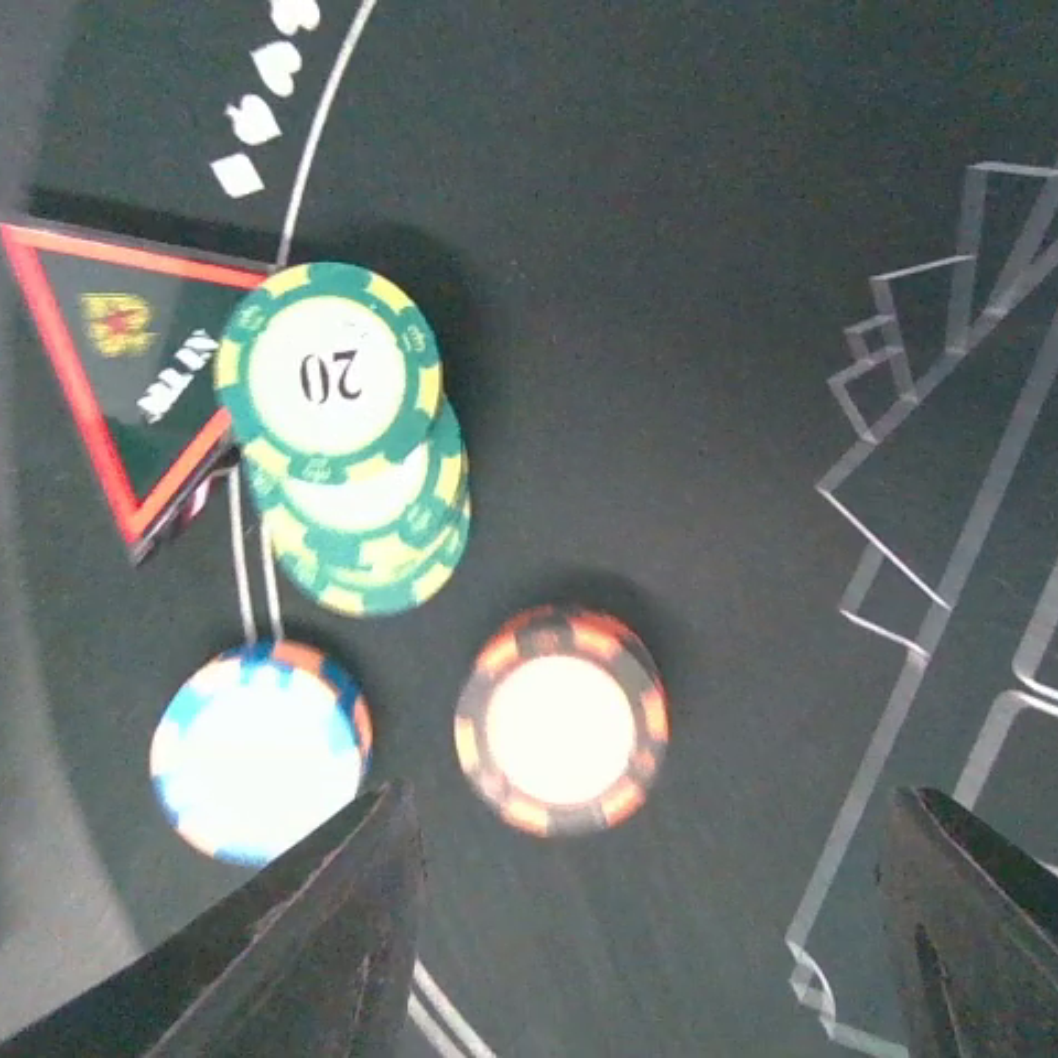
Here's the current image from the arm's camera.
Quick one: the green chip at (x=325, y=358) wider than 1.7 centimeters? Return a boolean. true
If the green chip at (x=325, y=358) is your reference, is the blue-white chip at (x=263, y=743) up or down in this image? down
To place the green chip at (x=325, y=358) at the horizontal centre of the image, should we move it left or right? right
